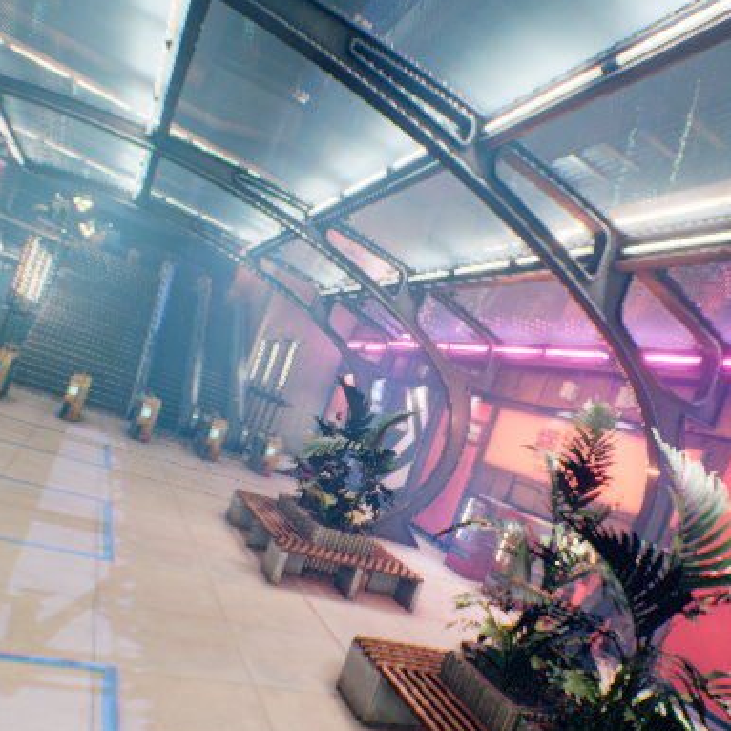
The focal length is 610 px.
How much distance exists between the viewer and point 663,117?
18.0 m

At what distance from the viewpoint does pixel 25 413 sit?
1705 centimetres

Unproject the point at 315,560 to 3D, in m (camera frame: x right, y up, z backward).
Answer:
(-0.83, -3.37, -10.21)

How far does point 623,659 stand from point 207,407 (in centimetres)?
2393

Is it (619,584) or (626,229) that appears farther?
(626,229)

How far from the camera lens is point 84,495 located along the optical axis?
10815 millimetres

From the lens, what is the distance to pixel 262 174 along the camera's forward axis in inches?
1242

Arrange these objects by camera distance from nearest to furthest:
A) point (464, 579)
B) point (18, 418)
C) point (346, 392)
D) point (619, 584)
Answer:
point (619, 584)
point (346, 392)
point (464, 579)
point (18, 418)

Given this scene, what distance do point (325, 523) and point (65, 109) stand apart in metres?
9.52

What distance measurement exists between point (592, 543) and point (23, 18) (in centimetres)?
3028

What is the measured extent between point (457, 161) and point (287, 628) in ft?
21.1

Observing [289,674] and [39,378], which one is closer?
[289,674]

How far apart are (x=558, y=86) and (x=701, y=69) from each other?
11.4m

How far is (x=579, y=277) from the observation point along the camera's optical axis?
30.4 feet

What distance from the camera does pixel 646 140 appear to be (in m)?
21.4

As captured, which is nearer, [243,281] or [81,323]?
[81,323]

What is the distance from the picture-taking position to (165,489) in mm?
13361

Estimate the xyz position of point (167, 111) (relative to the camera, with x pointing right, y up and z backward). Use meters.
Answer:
(-3.35, 4.25, -11.52)

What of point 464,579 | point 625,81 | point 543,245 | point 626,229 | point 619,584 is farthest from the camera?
point 626,229

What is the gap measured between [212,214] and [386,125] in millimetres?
18886

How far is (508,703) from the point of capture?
502 centimetres

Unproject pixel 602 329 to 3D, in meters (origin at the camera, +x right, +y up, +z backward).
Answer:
(3.75, 0.53, -9.52)

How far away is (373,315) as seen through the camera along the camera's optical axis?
3132cm
